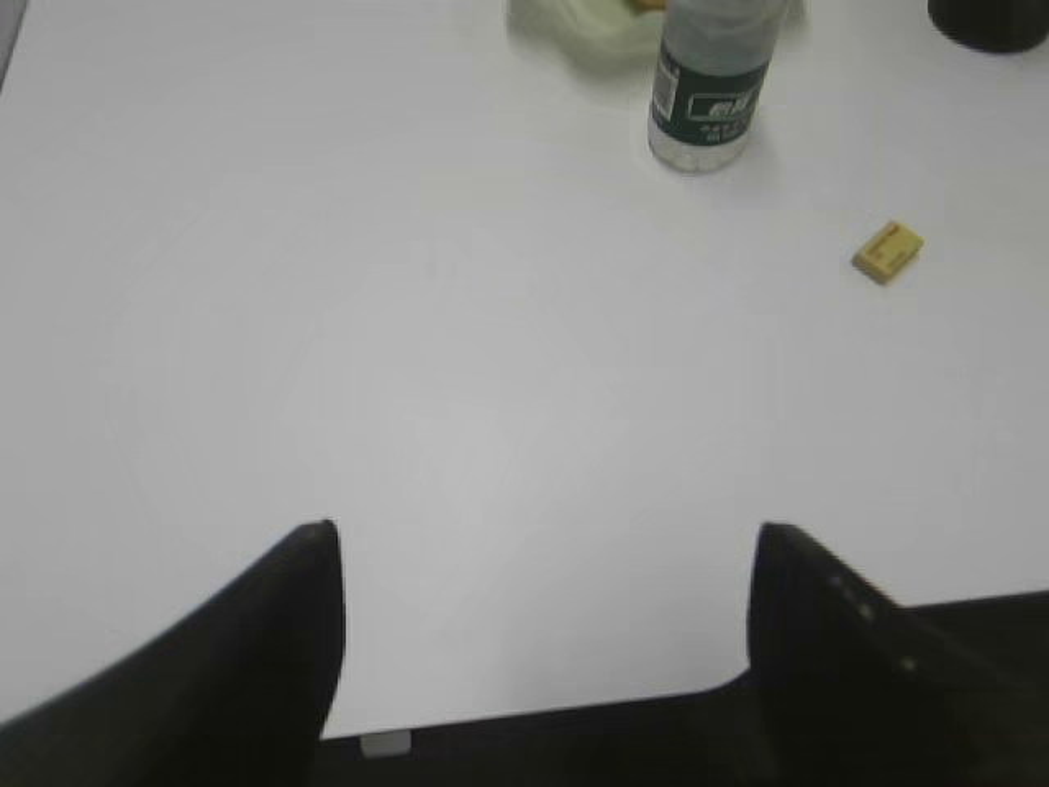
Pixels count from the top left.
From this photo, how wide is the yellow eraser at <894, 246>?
~2.1 centimeters
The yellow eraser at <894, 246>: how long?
~3.4 centimeters
